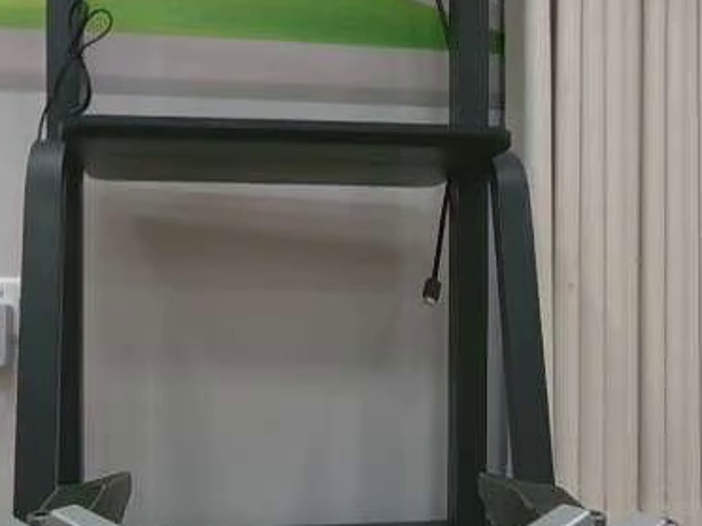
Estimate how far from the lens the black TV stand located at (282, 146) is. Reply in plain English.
Seen from the camera, the black TV stand located at (282, 146) lies at a depth of 31.3in.
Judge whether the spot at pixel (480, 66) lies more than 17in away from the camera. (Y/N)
Y
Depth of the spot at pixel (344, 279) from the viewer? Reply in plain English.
The estimated depth of the spot at pixel (344, 279) from the camera is 43.3in.
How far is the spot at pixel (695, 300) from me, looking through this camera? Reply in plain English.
From the lens, the spot at pixel (695, 300) is about 41.9in away.
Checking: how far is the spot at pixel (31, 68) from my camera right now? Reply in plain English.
In this image, the depth of the spot at pixel (31, 68) is roughly 39.2in.
